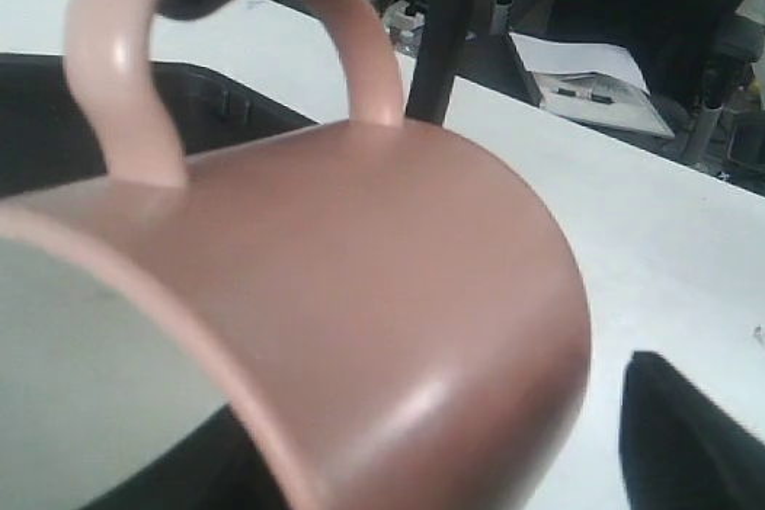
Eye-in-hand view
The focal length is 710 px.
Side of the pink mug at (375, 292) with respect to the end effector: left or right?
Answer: left
